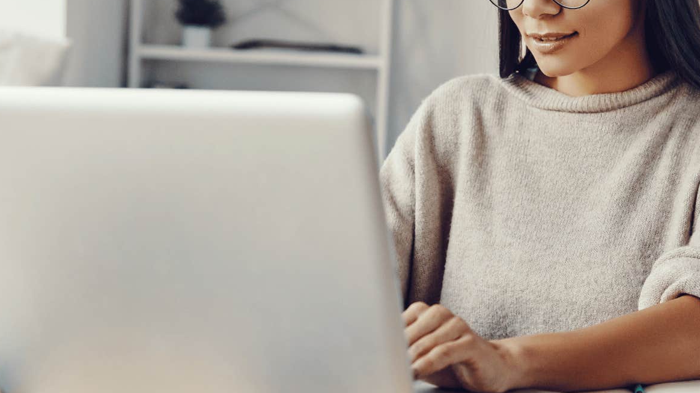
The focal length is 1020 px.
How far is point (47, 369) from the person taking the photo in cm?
78

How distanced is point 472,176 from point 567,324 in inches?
8.8

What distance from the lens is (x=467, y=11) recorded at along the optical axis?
3429 millimetres

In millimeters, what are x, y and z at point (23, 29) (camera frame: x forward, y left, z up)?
(2980, 925, 479)

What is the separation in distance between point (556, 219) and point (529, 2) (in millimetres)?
263

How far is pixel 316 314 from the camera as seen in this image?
0.62 m

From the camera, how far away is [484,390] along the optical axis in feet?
2.66

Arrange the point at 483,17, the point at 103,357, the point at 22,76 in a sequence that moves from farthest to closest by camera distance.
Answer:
1. the point at 483,17
2. the point at 22,76
3. the point at 103,357

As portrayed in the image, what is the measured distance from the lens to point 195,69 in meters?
3.55

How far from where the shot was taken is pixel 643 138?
120 cm

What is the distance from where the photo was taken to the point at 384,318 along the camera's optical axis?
1.96 feet

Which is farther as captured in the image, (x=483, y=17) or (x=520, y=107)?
(x=483, y=17)

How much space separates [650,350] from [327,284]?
420mm

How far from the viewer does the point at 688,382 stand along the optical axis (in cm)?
93

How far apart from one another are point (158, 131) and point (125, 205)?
2.6 inches

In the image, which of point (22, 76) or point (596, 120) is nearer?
point (596, 120)

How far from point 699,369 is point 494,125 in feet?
1.53

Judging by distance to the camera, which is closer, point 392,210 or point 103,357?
point 103,357

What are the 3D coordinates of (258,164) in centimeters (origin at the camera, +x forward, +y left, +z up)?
(61, 5, 2)

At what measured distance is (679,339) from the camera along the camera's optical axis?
919 millimetres

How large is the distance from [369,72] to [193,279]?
293cm

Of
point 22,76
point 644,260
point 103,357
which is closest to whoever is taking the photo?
point 103,357

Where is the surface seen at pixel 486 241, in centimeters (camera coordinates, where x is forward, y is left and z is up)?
(123, -16, -5)
